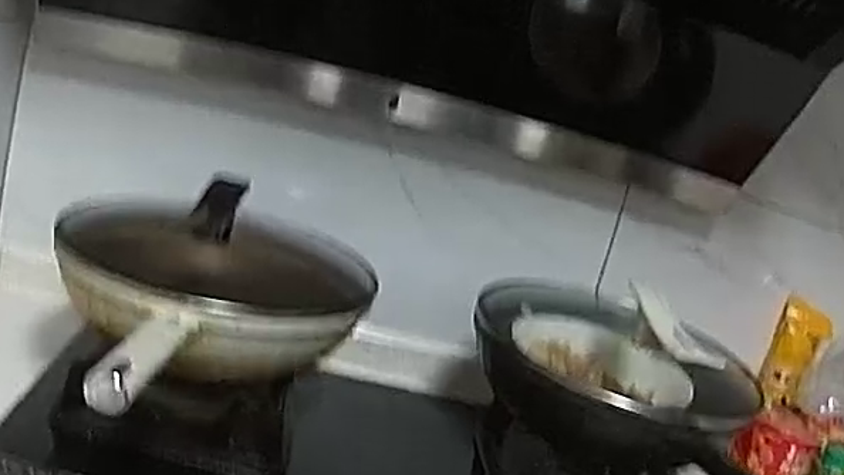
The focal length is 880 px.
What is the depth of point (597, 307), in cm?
100.5
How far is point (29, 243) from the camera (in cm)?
109.2
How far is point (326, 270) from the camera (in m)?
0.84
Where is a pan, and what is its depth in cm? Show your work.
Position in the image: (209, 295)
Endpoints: (201, 195), (239, 382)
Span in pixels = √((239 - 201)² + (382 - 195)²) = 191 px
Real span ≈ 17.5 cm
Depth = focal length × real span / span in pixels = 880 × 17.5 / 191 = 80.6 cm
